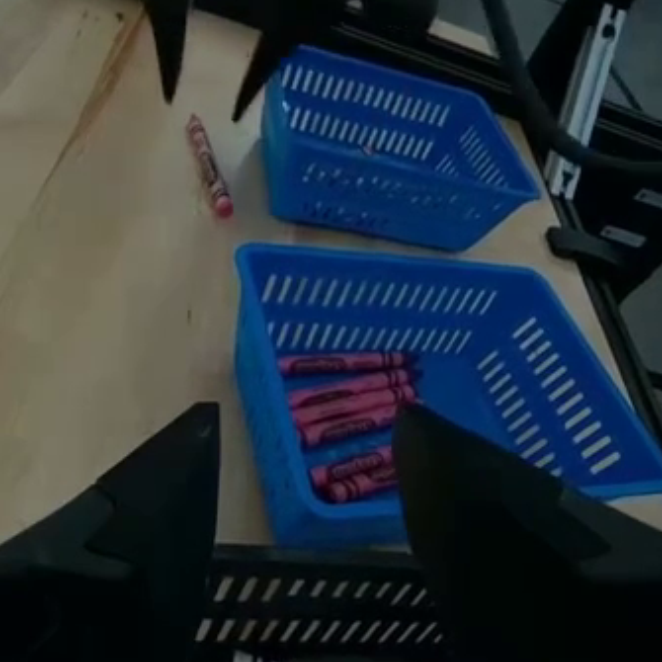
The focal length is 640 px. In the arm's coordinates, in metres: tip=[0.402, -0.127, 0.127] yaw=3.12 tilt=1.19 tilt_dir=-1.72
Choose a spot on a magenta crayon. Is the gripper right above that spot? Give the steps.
Magenta crayon: pixel (331, 473)
Spot straight below the gripper: below the picture
Gap right in the picture ≈ 0.059 m
Gap up in the picture ≈ 0.079 m
Picture right, in the arm's axes = (cos(yaw), sin(yaw)) = (cos(3.12), sin(3.12)) = (-1.000, 0.022)
Picture up, in the arm's axes = (-sin(yaw), cos(yaw)) = (-0.022, -1.000)
Move = gap right · picture right + gap up · picture up = 0.059 · (-1.000, 0.022) + 0.079 · (-0.022, -1.000) = (-0.061, -0.078) m
Target = tip + move = (0.402, -0.127) + (-0.061, -0.078) = (0.341, -0.205) m
Length of the move = √((-0.061)² + (-0.078)²) = 0.099 m
Lined up (within 0.02 m)? 0.099 ≥ 0.02, so no
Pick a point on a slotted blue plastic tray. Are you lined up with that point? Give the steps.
Slotted blue plastic tray: pixel (514, 380)
Spot straight below the gripper: below the picture
Gap right in the picture ≈ 0.150 m
Gap up in the picture ≈ 0.136 m
Picture right, in the arm's axes = (cos(yaw), sin(yaw)) = (cos(3.12), sin(3.12)) = (-1.000, 0.022)
Picture up, in the arm's axes = (-sin(yaw), cos(yaw)) = (-0.022, -1.000)
Move = gap right · picture right + gap up · picture up = 0.150 · (-1.000, 0.022) + 0.136 · (-0.022, -1.000) = (-0.153, -0.133) m
Target = tip + move = (0.402, -0.127) + (-0.153, -0.133) = (0.249, -0.260) m
Length of the move = √((-0.153)² + (-0.133)²) = 0.203 m
Lined up (within 0.02 m)? 0.203 ≥ 0.02, so no
